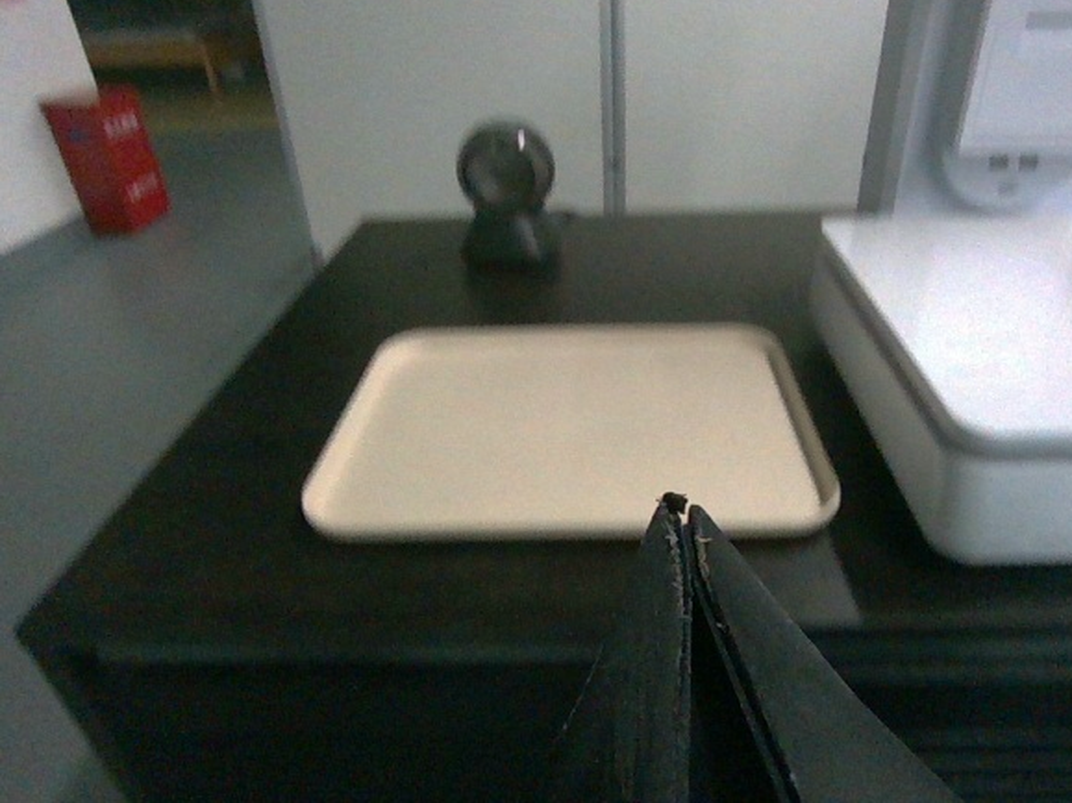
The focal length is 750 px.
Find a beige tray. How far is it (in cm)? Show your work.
Pixel: (474, 432)
Edge pixels: (331, 435), (812, 429)
Apparent size = √((812 - 331)² + (435 - 429)²) = 481 px
Real size ≈ 30.5 cm
Depth = focal length × real size / apparent size = 750 × 30.5 / 481 = 47.6 cm
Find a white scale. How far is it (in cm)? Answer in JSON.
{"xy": [985, 191], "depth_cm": 62.0}
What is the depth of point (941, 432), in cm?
35.5
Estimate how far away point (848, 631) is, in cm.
35.0
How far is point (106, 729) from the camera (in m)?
0.391
